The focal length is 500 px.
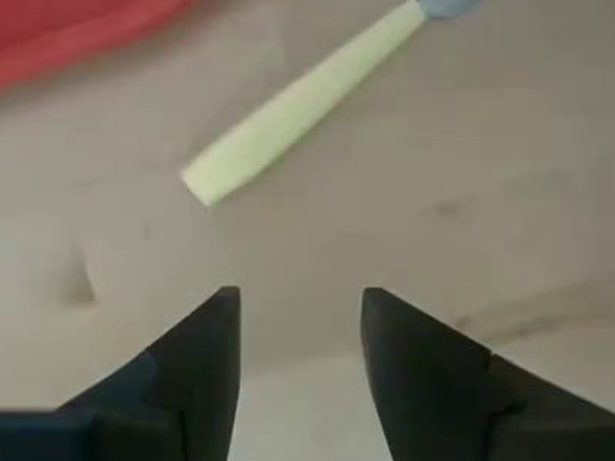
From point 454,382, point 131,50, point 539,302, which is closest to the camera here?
point 454,382

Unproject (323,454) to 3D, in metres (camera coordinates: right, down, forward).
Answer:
(0.006, 0.096, 0.214)

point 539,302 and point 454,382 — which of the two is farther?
point 539,302

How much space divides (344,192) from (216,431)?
0.14 meters

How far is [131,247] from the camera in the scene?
0.20 m

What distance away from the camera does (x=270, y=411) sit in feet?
0.69

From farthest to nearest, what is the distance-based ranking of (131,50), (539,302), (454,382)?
1. (539,302)
2. (131,50)
3. (454,382)

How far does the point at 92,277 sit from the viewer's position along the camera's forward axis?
0.20m

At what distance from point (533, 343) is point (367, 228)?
84mm

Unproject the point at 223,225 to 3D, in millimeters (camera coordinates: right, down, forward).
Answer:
(-34, -2, 197)

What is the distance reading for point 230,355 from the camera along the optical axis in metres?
0.08

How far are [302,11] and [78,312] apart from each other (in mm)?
150

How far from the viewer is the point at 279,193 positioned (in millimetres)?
197

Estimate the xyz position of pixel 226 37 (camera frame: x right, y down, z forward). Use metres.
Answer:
(-0.031, -0.074, 0.186)

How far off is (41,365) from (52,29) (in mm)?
137

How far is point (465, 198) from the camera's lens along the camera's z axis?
20.2 cm

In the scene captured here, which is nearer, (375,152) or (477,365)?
(477,365)

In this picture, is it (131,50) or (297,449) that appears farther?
(297,449)

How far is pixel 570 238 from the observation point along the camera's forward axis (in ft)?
0.68

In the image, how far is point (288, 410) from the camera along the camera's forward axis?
0.21 m

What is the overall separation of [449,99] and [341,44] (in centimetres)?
4.7

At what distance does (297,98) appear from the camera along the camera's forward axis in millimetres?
192

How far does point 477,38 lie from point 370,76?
1.67 inches
